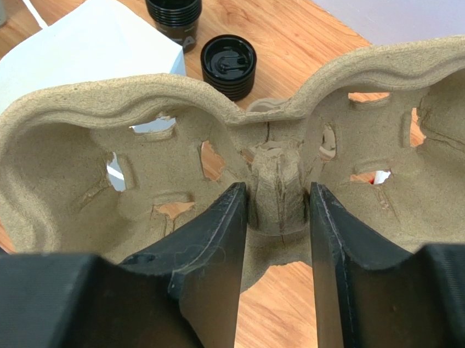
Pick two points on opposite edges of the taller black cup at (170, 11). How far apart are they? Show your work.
Actual size ≈ 8.2 cm
Edge pixels: (151, 16), (201, 4)
Size in pixels = √((201 - 151)² + (16 - 4)²) = 51 px
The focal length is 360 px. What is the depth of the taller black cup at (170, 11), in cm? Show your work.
Distance = focal length × actual size / size in pixels = 360 × 8.2 / 51 = 57.9 cm
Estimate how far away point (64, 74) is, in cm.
33.6
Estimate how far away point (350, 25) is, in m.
0.744
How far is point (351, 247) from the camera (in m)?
0.079
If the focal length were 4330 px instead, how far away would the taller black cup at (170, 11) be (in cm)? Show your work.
Distance = focal length × actual size / size in pixels = 4330 × 8.2 / 51 = 696.2 cm
